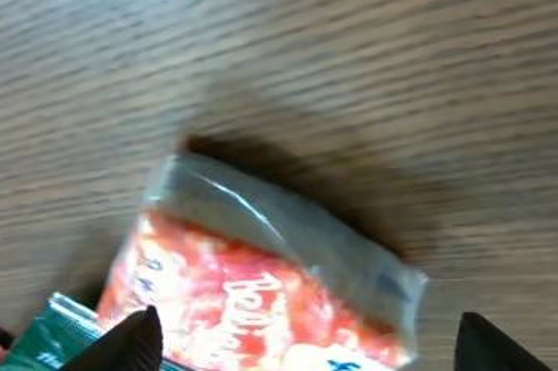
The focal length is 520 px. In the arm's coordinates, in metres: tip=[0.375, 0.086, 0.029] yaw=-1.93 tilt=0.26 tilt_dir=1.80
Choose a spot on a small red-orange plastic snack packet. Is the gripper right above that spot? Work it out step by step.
Small red-orange plastic snack packet: at (273, 300)
Spot straight below the gripper: (333, 238)
Error right in the image ≈ -0.010 m
Error up in the image ≈ -0.009 m
Image right, in the arm's axes = (cos(yaw), sin(yaw)) = (cos(-1.93), sin(-1.93)) = (-0.352, -0.936)
Image up, in the arm's axes = (-sin(yaw), cos(yaw)) = (0.936, -0.352)
Move = error right × image right + error up × image up = -0.010 × (-0.352, -0.936) + (-0.009) × (0.936, -0.352) = (-0.005, 0.013) m
Goal = tip + move = (0.375, 0.086) + (-0.005, 0.013) = (0.370, 0.099) m
Length of the move = √((-0.005)² + 0.013²) = 0.014 m
Lined up (within 0.02 m)? 0.014 < 0.02, so yes
